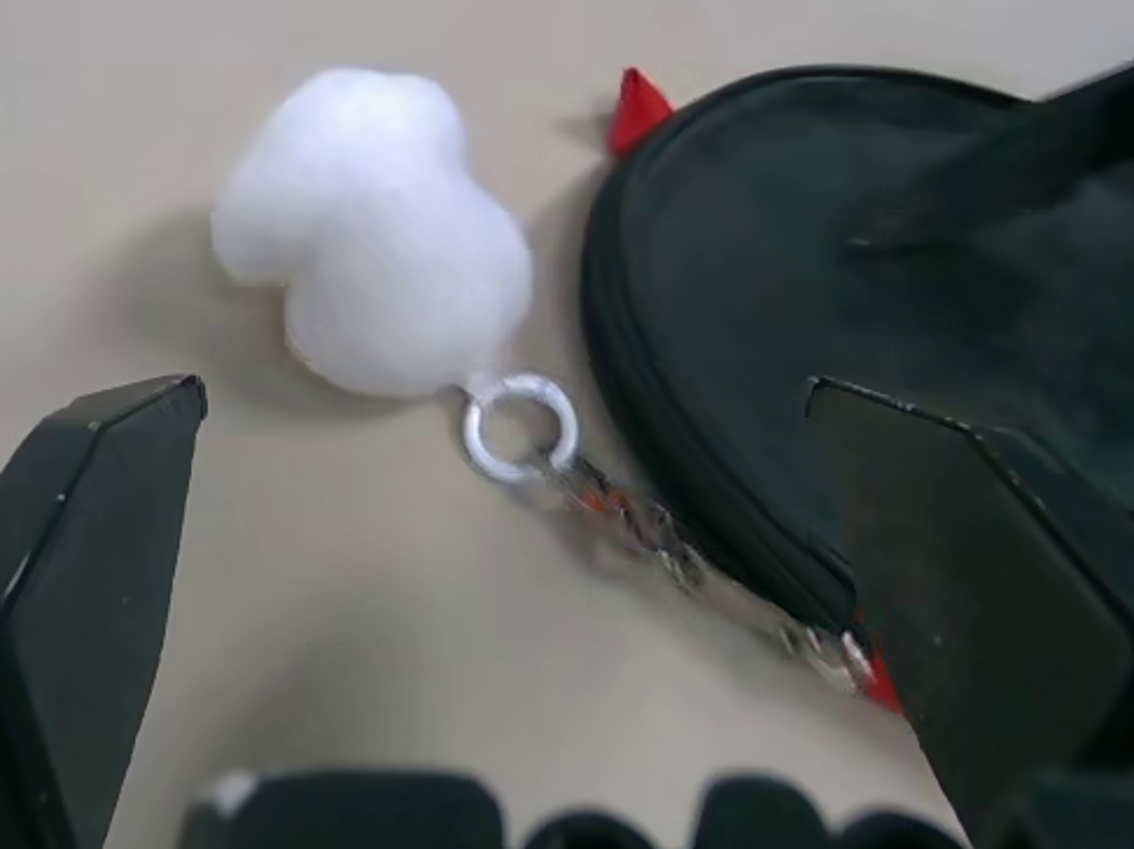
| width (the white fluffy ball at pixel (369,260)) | 4.4 cm |
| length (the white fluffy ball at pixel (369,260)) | 6.2 cm |
